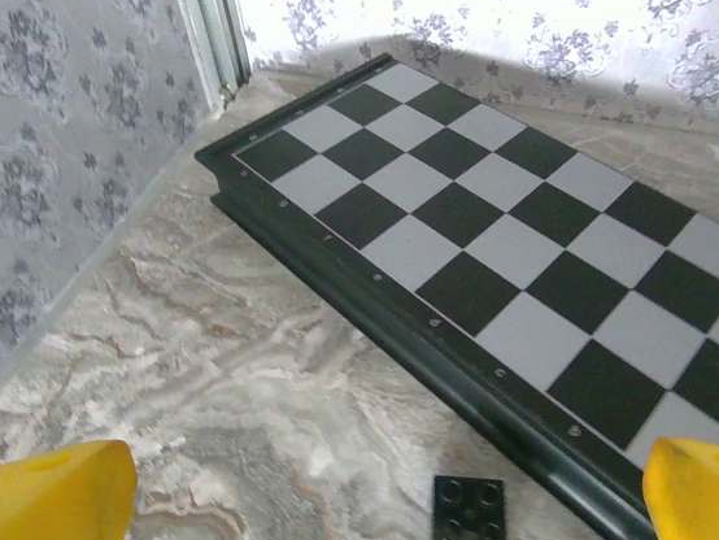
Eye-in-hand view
Prompt: Work out how far the gripper fingertips are from the checkerboard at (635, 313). [cm]
Response: 20.3 cm

